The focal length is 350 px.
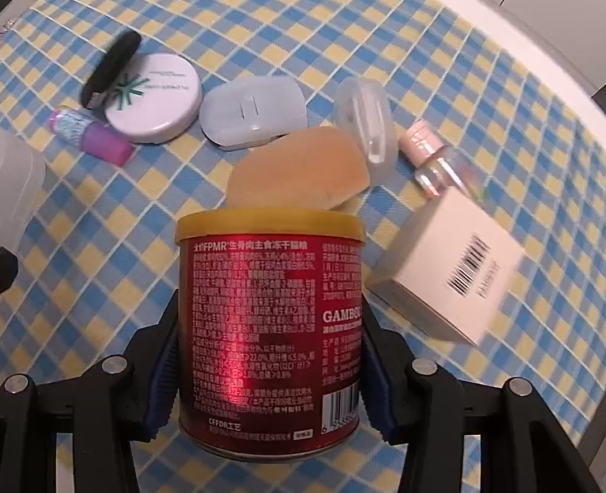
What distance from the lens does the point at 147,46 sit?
179 mm

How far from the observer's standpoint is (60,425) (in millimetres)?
60

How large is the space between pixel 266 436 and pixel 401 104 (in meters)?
0.186

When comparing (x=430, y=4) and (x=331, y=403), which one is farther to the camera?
(x=430, y=4)

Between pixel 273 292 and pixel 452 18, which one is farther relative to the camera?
pixel 452 18

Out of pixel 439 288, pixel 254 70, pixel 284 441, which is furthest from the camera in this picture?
pixel 254 70

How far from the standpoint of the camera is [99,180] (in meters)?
0.159

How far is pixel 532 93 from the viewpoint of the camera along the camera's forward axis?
20.8cm

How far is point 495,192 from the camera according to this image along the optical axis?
0.185m

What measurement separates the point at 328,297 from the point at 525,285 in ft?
0.519

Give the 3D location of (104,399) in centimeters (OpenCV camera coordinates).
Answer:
(-4.3, 3.5, 6.2)

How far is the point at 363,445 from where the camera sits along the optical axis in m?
0.151

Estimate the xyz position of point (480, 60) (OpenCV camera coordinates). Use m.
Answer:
(0.141, -0.136, 0.207)

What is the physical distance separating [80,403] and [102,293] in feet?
0.346

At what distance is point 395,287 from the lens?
0.137m

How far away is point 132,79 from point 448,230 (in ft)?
0.581

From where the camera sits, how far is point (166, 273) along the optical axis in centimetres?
15.6

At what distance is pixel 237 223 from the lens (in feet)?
0.272

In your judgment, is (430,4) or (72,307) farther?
(430,4)

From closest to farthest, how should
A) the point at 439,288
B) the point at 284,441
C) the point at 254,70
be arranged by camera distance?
1. the point at 284,441
2. the point at 439,288
3. the point at 254,70

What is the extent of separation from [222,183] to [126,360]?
0.109 meters

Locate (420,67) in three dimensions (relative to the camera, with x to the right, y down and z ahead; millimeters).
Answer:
(82, -116, 196)

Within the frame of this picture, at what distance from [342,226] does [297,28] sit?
17.0 centimetres
